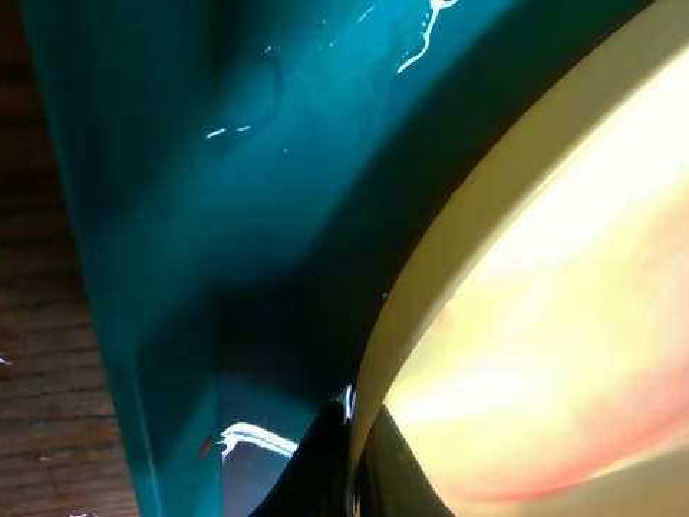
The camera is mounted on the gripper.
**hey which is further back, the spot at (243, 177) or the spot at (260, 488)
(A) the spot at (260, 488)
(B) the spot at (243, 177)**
A

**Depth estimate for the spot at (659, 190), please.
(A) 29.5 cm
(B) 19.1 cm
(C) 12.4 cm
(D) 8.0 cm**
D

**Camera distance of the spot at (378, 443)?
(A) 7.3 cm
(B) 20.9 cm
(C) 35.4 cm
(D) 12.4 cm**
A

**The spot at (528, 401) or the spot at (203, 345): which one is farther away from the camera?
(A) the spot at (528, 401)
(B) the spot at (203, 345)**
A

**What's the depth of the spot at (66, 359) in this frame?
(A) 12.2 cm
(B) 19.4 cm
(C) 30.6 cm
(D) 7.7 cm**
D

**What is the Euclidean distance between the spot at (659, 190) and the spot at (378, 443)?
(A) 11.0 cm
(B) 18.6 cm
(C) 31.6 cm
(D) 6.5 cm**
D

